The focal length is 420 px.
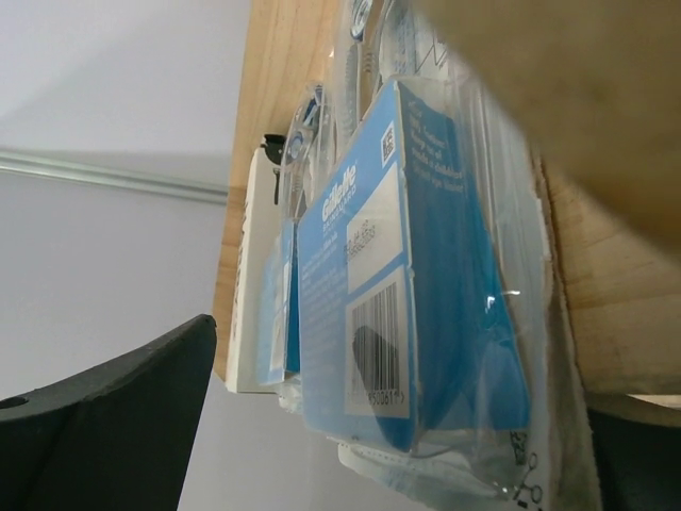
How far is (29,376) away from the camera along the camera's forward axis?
2.104ft

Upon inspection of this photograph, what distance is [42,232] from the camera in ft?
2.206

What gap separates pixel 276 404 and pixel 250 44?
63.4 cm

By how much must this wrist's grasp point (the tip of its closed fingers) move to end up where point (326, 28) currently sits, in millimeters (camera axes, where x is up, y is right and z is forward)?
(141, -4, 69)

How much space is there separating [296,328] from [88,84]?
49.5 cm

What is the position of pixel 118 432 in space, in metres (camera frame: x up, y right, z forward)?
(-0.034, -0.044, 0.082)

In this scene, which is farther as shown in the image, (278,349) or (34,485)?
(278,349)

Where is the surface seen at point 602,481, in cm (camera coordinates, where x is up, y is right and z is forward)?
(-3.4, 4.0, 6.2)

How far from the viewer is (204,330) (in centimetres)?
13.4

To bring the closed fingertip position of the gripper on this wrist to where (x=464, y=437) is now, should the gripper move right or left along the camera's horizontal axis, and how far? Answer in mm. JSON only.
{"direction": "right", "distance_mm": 28}

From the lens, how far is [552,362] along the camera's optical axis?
73mm

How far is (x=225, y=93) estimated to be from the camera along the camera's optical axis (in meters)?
0.514

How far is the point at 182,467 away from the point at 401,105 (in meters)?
0.112

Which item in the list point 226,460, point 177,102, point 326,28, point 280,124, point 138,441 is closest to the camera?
point 138,441

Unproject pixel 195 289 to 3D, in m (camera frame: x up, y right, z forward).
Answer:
(-0.052, -0.254, 0.728)

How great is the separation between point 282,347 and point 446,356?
10.8 cm

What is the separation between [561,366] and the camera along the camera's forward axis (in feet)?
0.240

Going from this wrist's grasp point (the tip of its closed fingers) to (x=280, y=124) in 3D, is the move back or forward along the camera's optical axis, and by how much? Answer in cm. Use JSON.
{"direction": "forward", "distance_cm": 14.9}

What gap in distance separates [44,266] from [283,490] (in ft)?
1.799

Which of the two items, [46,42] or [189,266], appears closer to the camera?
[46,42]

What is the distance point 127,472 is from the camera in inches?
3.36

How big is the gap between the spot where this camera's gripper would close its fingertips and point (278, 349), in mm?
50

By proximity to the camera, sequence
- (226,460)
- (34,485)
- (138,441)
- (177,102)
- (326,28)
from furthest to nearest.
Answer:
(226,460) > (177,102) > (326,28) > (138,441) > (34,485)

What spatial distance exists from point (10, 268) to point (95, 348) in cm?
18.2

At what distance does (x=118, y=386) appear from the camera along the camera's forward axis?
0.082 meters

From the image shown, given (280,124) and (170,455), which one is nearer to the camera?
(170,455)

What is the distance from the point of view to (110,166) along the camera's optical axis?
27.81 inches
